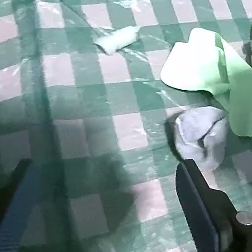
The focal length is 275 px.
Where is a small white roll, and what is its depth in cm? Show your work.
Location: (119, 39)
Opposite edges: (99, 48), (140, 29)
Size in the image = sqrt((140 - 99)**2 + (48 - 29)**2) = 45 px
Actual size ~ 4.9 cm
Distance from the camera = focal length * actual size / size in the image = 275 * 4.9 / 45 = 29.9 cm
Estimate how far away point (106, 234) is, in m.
0.209
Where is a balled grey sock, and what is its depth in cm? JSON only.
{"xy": [199, 137], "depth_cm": 23.5}
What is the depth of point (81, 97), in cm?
25.9
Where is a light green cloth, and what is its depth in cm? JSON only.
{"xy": [231, 81], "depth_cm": 29.1}
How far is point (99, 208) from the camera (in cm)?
21.8
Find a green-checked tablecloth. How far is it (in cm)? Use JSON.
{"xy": [89, 77], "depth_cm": 27.1}
